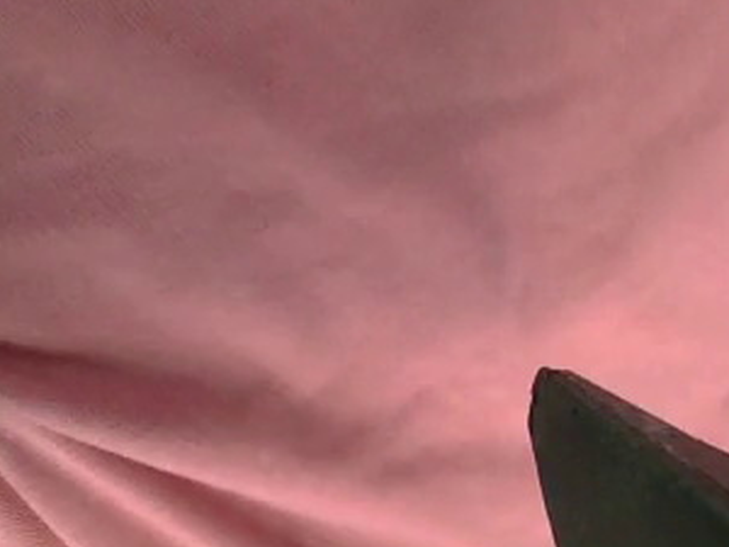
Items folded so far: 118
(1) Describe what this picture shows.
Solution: A close-up of softly creased pink fabric fills the view, with a dark, tapered gripper finger poking in at the lower right.
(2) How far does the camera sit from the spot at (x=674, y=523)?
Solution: That's 10.3 cm.
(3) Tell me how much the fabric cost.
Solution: I can't tell the fabric's price from a photo.
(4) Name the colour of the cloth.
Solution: The cloth is pink.
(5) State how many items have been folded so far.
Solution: So far, 118 items have been folded.
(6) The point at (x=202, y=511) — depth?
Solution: Looks like 17.3 cm.
